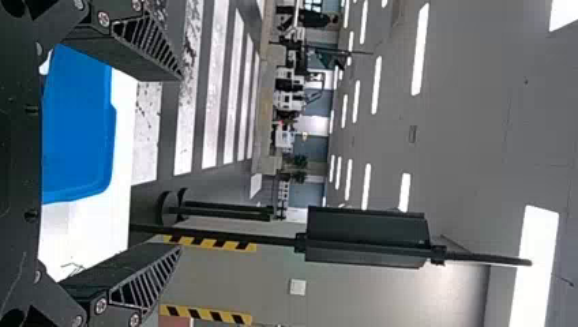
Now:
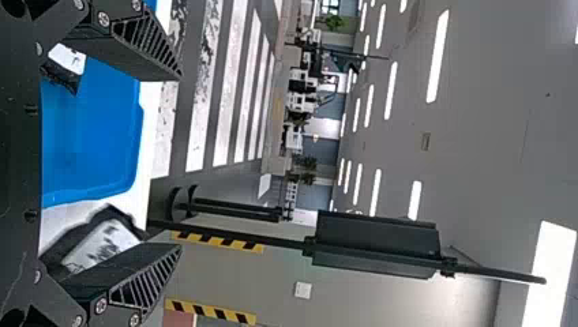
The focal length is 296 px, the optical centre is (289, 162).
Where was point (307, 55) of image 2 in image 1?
[292, 53]
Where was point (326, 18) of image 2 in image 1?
[309, 16]
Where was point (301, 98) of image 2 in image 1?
[289, 97]
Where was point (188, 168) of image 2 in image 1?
[177, 171]
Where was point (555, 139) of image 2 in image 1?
[535, 125]
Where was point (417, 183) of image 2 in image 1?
[406, 175]
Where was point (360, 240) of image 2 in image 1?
[351, 234]
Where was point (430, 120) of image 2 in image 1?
[416, 113]
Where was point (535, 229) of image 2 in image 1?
[520, 213]
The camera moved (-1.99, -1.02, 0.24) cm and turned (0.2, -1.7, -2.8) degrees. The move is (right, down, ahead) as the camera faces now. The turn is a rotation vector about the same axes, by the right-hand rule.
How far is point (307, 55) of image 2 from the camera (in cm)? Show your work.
In image 1: (292, 53)
Lens distortion: small
Corrected for the turn = (292, 53) rotated by (-0.2, 1.7, 2.8) degrees = (306, 55)
Disparity in x = 306 - 307 = -1 px, too small to triangulate
Depth ≈ 911.0 cm
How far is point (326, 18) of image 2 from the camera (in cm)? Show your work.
In image 1: (309, 16)
Lens distortion: small
Corrected for the turn = (309, 16) rotated by (-0.2, 1.7, 2.8) degrees = (325, 18)
Disparity in x = 325 - 326 = -1 px, too small to triangulate
Depth ≈ 1144.7 cm
